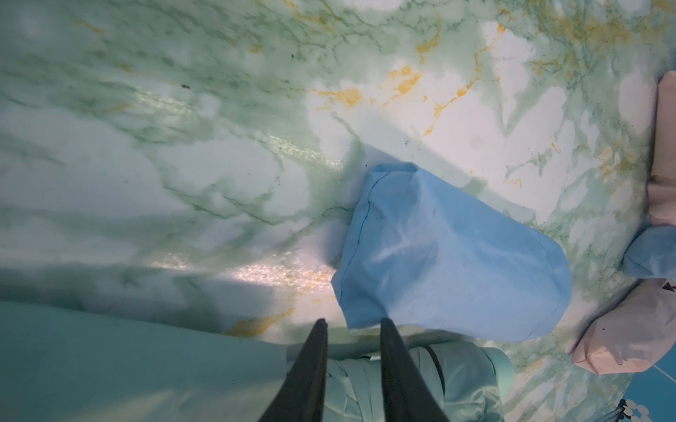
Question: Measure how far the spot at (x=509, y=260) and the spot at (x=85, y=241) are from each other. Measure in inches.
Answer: 9.1 in

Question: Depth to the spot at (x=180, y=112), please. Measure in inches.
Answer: 4.5 in

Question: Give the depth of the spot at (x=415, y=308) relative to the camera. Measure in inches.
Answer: 4.8 in

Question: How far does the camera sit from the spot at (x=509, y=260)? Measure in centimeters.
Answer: 15.1 cm

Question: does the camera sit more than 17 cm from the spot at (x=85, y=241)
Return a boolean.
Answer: false

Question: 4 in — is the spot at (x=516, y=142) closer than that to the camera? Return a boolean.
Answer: false

